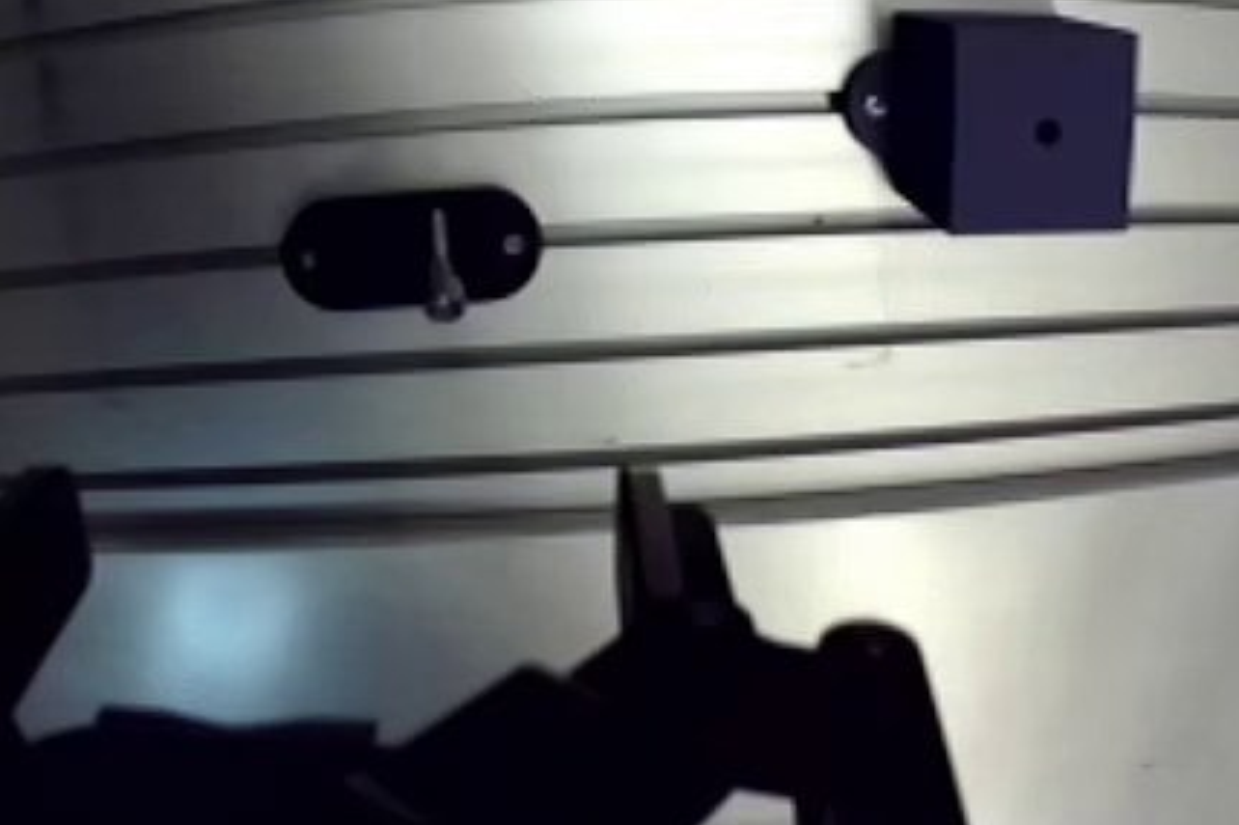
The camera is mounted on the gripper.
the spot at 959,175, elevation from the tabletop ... 0.07 m
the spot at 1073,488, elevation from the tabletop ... 0.00 m
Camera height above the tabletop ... 0.43 m
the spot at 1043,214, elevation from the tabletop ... 0.07 m
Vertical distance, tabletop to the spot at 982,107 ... 0.07 m
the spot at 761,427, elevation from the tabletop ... 0.00 m
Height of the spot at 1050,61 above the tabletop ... 0.07 m
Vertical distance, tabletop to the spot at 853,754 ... 0.35 m
